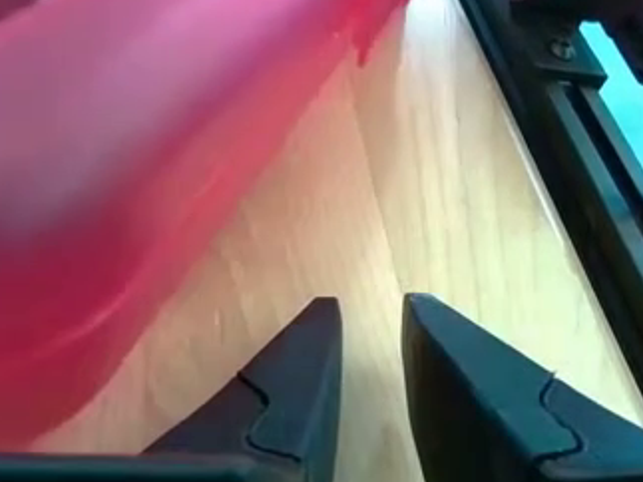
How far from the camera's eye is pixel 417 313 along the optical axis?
9.7cm

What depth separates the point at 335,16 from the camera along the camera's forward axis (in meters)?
0.141

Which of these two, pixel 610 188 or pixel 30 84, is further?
pixel 610 188

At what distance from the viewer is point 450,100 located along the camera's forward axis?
0.179 meters

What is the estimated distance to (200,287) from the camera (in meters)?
0.118

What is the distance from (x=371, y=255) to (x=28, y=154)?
0.076 m

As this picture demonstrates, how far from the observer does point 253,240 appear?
128 millimetres

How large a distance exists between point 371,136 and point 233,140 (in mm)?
53

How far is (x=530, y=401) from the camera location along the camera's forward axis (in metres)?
0.069

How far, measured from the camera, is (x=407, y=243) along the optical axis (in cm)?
14.2

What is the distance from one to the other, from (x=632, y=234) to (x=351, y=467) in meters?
0.090

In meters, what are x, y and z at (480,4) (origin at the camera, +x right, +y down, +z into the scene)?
(0.051, -0.076, 0.206)

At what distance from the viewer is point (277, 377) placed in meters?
0.075

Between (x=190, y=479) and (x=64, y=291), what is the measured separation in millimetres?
55

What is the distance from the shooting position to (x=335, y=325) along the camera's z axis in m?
0.093

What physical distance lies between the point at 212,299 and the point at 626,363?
0.088 m

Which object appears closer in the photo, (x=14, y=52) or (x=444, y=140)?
(x=14, y=52)

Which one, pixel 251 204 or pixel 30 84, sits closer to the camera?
pixel 30 84

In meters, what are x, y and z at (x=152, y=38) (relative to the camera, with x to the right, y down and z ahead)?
(-0.025, -0.030, 0.093)

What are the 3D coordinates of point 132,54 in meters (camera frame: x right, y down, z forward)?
(-0.027, -0.027, 0.090)

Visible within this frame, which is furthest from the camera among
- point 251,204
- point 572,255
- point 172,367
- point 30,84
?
point 572,255

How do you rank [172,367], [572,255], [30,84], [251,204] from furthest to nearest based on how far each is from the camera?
[572,255], [251,204], [172,367], [30,84]
